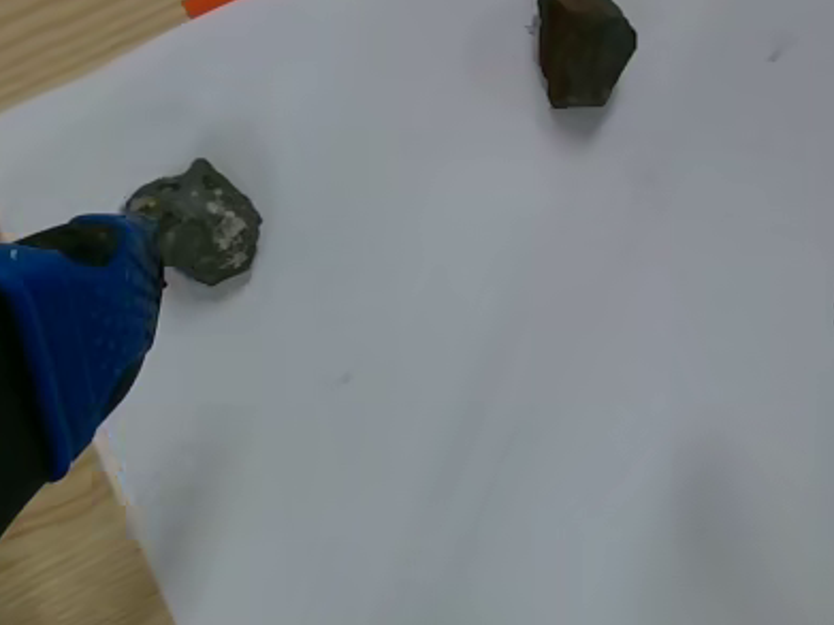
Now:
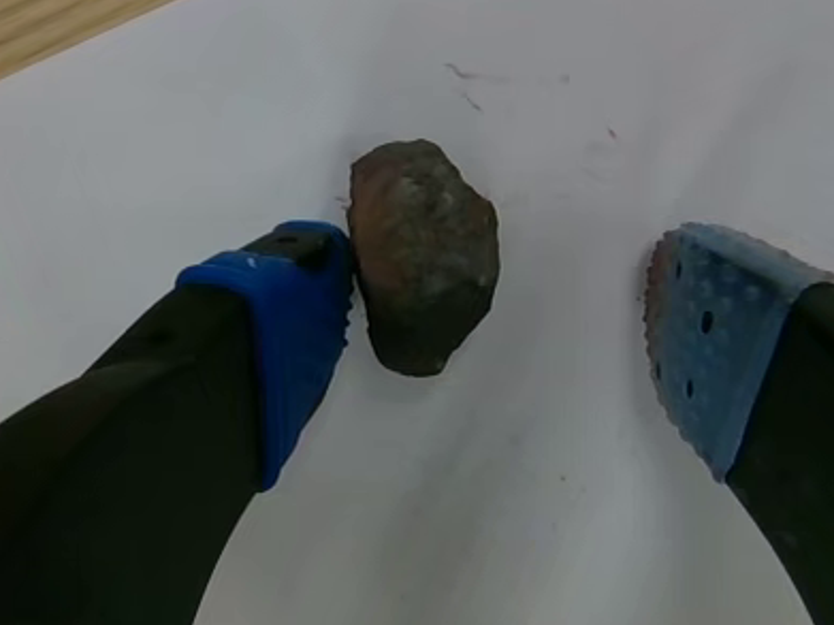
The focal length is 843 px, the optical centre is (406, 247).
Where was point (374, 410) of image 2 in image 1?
[553, 164]
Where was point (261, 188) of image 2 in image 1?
[472, 22]
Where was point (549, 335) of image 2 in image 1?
[659, 103]
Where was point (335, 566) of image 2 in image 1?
[534, 287]
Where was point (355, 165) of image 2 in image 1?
out of view
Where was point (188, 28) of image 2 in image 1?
out of view
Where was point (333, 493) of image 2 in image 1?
[529, 228]
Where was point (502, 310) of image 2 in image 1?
[628, 89]
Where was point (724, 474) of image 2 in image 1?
on the gripper
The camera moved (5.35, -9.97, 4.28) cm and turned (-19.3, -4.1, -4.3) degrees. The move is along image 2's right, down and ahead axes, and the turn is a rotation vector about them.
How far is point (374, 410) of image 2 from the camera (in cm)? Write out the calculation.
Same point in image 1: (553, 164)
Lens distortion: small
Corrected for the turn = (553, 164) rotated by (19.3, 4.1, 4.3) degrees = (652, -133)
Shift in y = -133 - 410 = -543 px
Pixels from centre = -133 - 247 = -380 px
Depth = (focal length * move down - pixels from centre * move ahead) / shift = (843 * (-9.97) - (-380) * 4.28) / (-543) = (-8404.71 - (-1626.4)) / (-543) = -6778.31 / (-543) = 12.5 cm
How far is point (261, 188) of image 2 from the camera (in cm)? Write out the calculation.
Same point in image 1: (472, 22)
Lens distortion: small
Corrected for the turn = (472, 22) rotated by (19.3, 4.1, 4.3) degrees = (582, -321)
Shift in y = -321 - 188 = -509 px
Pixels from centre = -321 - 247 = -568 px
Depth = (focal length * move down - pixels from centre * move ahead) / shift = (843 * (-9.97) - (-568) * 4.28) / (-509) = (-8404.71 - (-2431.04)) / (-509) = -5973.67 / (-509) = 11.7 cm
